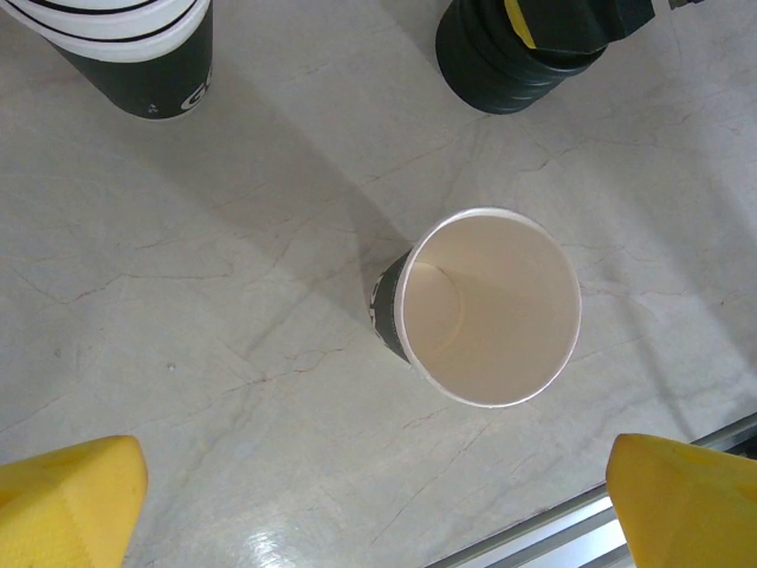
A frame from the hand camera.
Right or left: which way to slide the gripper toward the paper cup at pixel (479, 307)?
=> right
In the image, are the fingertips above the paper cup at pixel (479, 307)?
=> no
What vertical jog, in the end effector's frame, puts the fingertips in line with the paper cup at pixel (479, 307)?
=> down 6.7 centimetres
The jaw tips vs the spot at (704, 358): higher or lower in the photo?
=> lower
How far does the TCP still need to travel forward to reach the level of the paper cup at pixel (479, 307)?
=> about 18.7 centimetres
